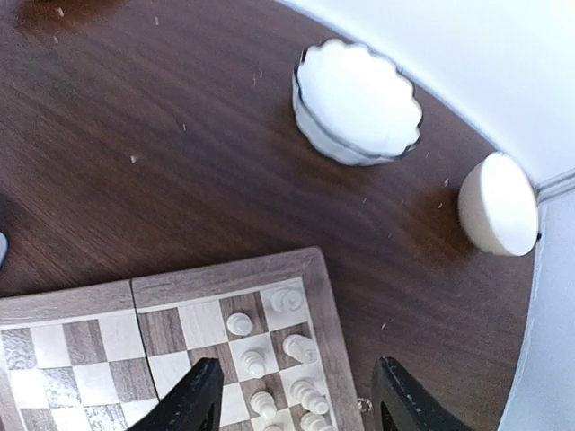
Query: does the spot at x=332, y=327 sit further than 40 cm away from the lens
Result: no
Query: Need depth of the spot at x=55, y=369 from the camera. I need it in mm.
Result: about 149 mm
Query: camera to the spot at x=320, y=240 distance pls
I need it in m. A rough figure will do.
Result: about 0.26 m
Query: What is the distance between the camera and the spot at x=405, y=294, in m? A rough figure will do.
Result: about 0.27 m
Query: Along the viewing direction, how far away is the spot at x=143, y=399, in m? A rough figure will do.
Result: about 0.16 m
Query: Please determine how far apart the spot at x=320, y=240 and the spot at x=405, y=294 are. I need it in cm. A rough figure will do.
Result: about 10 cm
